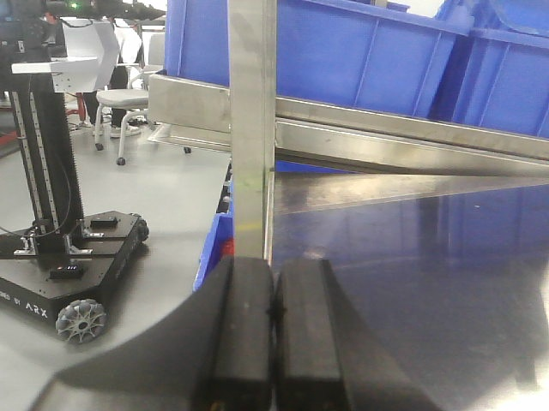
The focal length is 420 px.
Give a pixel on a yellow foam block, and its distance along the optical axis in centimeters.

Not visible.

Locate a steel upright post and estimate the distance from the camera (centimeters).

(250, 128), 60.8 cm

